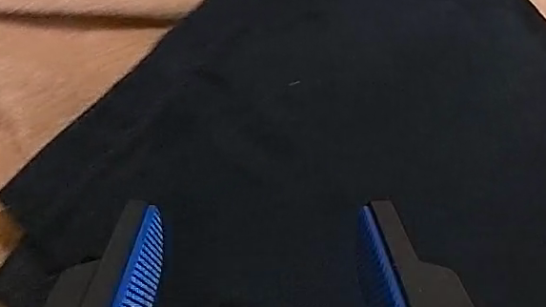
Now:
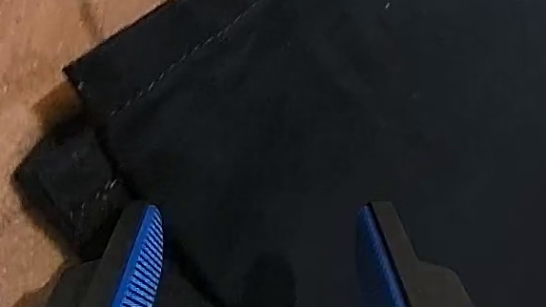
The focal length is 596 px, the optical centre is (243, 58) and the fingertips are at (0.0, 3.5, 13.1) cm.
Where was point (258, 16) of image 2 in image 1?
[147, 128]
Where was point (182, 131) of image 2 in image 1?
[94, 236]
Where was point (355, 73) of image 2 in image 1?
[267, 153]
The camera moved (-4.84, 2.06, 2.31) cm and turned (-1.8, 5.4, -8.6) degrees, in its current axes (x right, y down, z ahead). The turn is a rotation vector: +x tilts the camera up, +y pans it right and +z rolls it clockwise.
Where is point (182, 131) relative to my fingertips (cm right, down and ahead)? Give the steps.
Match in image 1: (94, 236)
Lens distortion: large, but it mostly cancels out here
With the camera's turn undone = (94, 236) rotated by (1.8, -5.4, 8.6) degrees = (10, 192)
Shift in x = 10 - 182 = -172 px
Pixels from centre = 10 - 243 = -233 px
Depth = (focal length · move right - pixels from centre · move ahead) / shift = (596 · (-4.84) - (-233) · 2.31) / (-172) = (-2884.64 - (-538.23)) / (-172) = -2346.41 / (-172) = 13.6 cm
Right of the camera = (x - centre x) · depth / focal length = (182 - 243) · 13.6 / 596 = -1.4 cm
Down from the camera = (y - centre y) · depth / focal length = (131 - 58) · 13.6 / 596 = 1.7 cm
From the fingertips = (right, down, depth) - fingertips = (-1.4, 1.7, 13.6) - (0.0, 3.5, 13.1) = (-1.4, -1.8, 0.5) cm
Between the fingers? maybe
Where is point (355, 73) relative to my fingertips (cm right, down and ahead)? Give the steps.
Match in image 1: (267, 153)
Lens distortion: small
With the camera's turn undone = (267, 153) rotated by (1.8, -5.4, 8.6) degrees = (198, 132)
Shift in x = 198 - 355 = -157 px
Pixels from centre = 198 - 243 = -45 px
Depth = (focal length · move right - pixels from centre · move ahead) / shift = (596 · (-4.84) - (-45) · 2.31) / (-157) = (-2884.64 - (-103.95)) / (-157) = -2780.69 / (-157) = 17.7 cm
Right of the camera = (x - centre x) · depth / focal length = (355 - 243) · 17.7 / 596 = 3.3 cm
Down from the camera = (y - centre y) · depth / focal length = (73 - 58) · 17.7 / 596 = 0.4 cm
From the fingertips = (right, down, depth) - fingertips = (3.3, 0.4, 17.7) - (0.0, 3.5, 13.1) = (3.3, -3.1, 4.6) cm
Between the fingers? no
